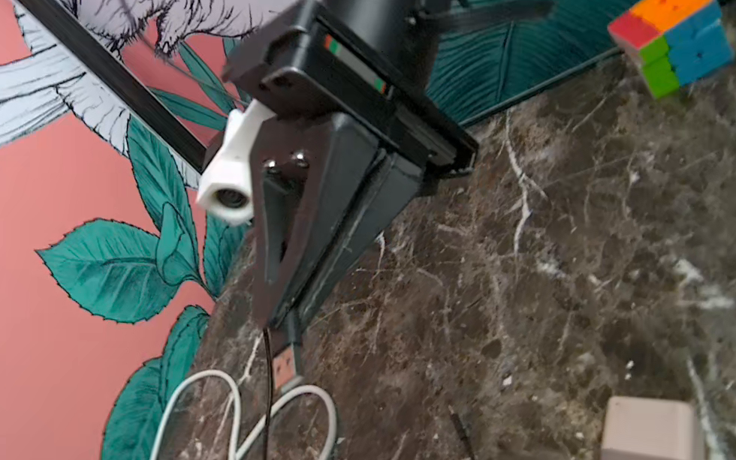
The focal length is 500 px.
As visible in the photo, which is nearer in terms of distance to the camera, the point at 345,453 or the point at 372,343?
the point at 345,453

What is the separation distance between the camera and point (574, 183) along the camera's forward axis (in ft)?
1.632

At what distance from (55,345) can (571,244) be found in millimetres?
610

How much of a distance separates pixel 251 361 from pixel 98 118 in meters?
0.449

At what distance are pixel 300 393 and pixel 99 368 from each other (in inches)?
12.70

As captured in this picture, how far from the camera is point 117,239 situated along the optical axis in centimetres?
72.0

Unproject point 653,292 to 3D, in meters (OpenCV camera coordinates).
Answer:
(0.187, 0.040, 0.395)

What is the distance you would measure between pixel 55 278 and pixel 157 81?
13.48 inches

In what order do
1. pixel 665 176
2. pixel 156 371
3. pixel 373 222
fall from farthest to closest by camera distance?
pixel 156 371 → pixel 665 176 → pixel 373 222

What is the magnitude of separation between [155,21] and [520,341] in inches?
24.80

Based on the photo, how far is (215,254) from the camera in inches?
34.05

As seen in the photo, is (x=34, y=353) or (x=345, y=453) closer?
(x=345, y=453)

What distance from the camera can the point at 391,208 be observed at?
199 mm

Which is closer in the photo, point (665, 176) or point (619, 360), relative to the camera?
point (619, 360)

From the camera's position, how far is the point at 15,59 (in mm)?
660

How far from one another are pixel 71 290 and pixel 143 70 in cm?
35.4

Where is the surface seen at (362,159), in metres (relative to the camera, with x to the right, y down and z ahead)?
(-0.004, -0.024, 0.185)

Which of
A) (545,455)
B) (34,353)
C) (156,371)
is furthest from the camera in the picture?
(156,371)

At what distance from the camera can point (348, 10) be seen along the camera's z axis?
20.4 cm

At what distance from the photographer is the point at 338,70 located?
0.176m

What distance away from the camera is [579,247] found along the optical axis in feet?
1.485

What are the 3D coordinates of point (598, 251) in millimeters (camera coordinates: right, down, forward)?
(171, 15, 441)

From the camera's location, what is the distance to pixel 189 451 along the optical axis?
23.40 inches
